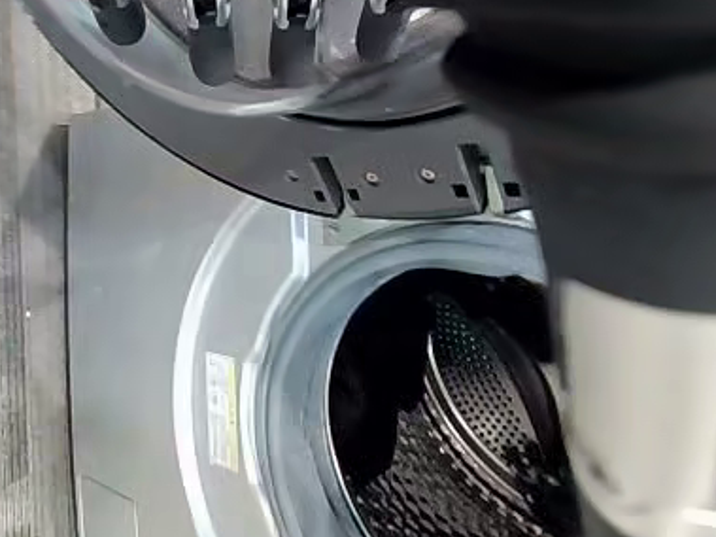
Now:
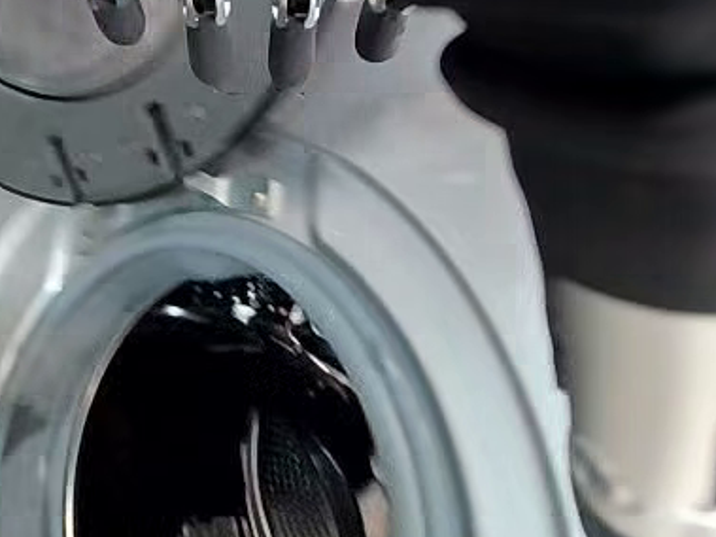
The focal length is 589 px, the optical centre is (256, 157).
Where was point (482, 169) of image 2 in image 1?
out of view
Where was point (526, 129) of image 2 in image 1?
on the gripper
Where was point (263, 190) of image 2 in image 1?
hidden
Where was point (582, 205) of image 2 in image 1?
on the gripper
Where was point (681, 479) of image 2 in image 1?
on the gripper
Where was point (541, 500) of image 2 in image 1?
out of view
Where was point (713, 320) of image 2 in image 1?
on the gripper
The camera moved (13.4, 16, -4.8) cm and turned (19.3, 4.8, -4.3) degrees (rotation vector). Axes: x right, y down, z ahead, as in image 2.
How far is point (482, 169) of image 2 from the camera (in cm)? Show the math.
Same point in image 1: out of view, so can't triangulate
Depth ~ 27.4 cm
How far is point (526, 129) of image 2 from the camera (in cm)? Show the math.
Same point in image 1: it moves with the camera, so can't triangulate
Depth ~ 6.8 cm
